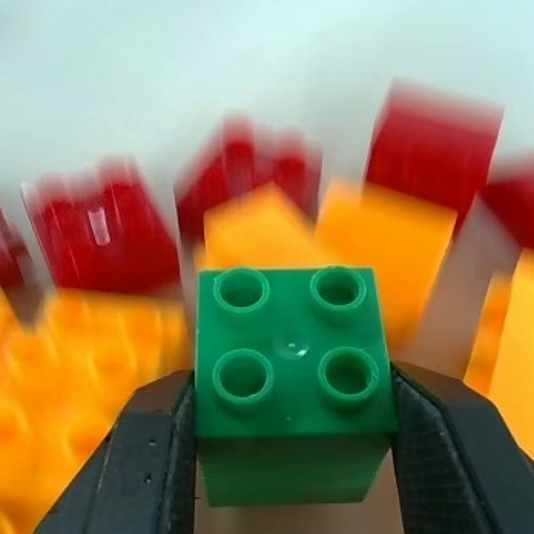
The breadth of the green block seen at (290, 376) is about 29 mm.
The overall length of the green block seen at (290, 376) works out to 43 mm.
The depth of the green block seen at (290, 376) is 91 mm.
